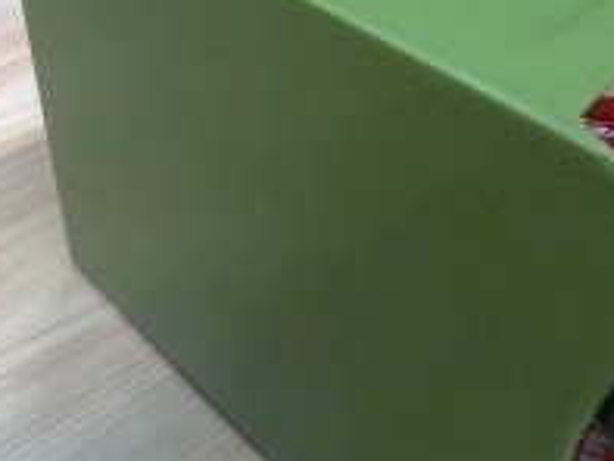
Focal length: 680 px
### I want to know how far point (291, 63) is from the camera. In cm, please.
9.9 cm

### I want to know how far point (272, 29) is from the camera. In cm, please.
9.8 cm

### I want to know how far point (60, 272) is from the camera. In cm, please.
21.2 cm

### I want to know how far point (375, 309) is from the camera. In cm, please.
11.3 cm

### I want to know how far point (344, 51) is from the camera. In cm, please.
9.1 cm

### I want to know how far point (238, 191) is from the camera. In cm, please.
12.4 cm

